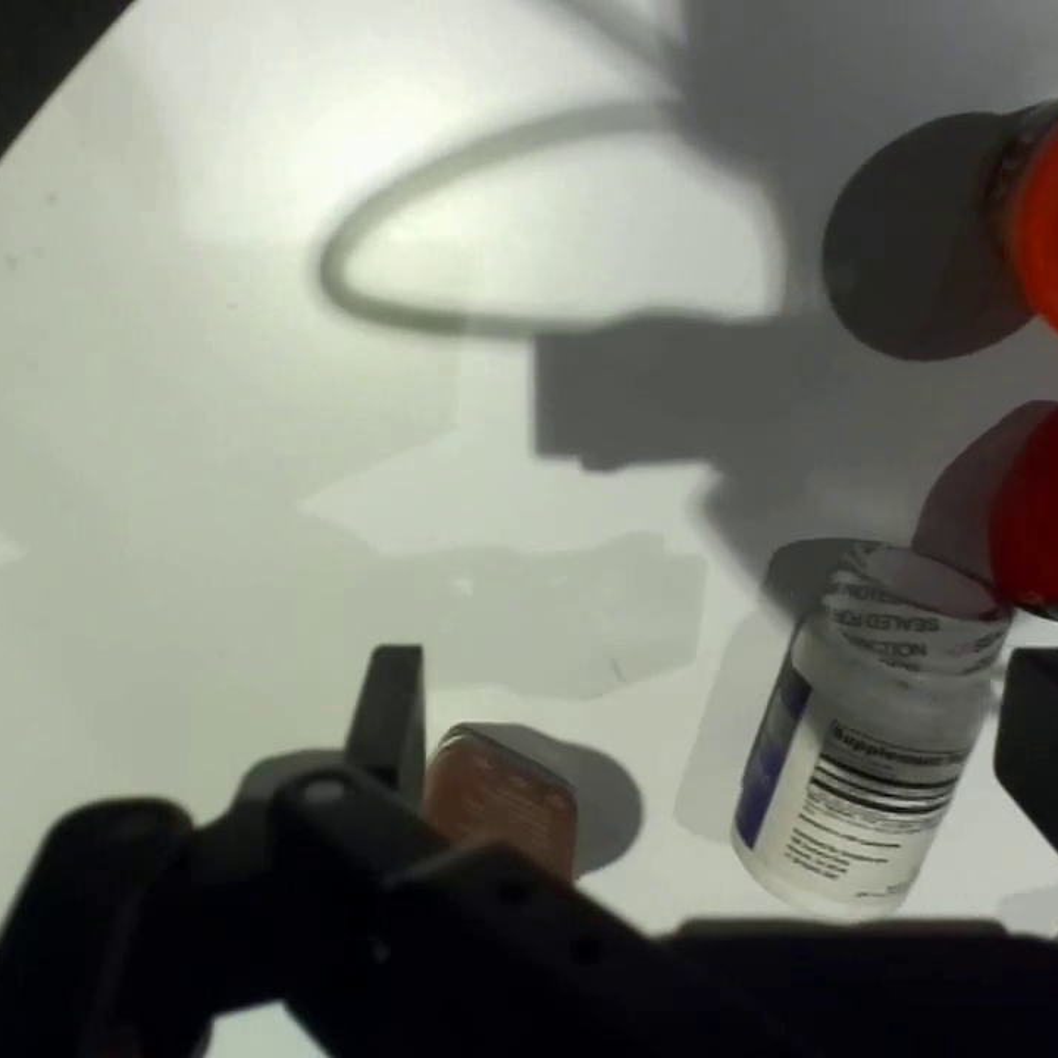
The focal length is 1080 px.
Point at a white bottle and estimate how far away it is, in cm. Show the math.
Position in the image: (883, 695)
Opposite edges: (791, 902), (940, 565)
Span in the image = √((940 − 791)² + (902 − 565)²) = 368 px
Actual span ≈ 8.8 cm
Depth = focal length × actual span / span in the image = 1080 × 8.8 / 368 = 25.8 cm
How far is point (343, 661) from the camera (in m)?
0.298
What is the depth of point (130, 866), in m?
0.101
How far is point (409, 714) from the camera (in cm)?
13.4
